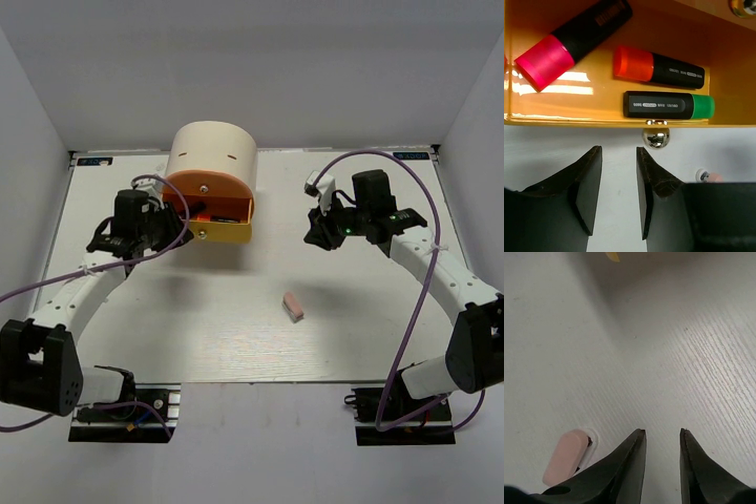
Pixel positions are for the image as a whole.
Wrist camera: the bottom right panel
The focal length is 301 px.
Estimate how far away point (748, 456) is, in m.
0.300
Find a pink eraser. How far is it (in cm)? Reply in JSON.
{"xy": [567, 457], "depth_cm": 27.2}
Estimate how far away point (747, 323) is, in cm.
30.9
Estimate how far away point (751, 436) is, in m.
0.301
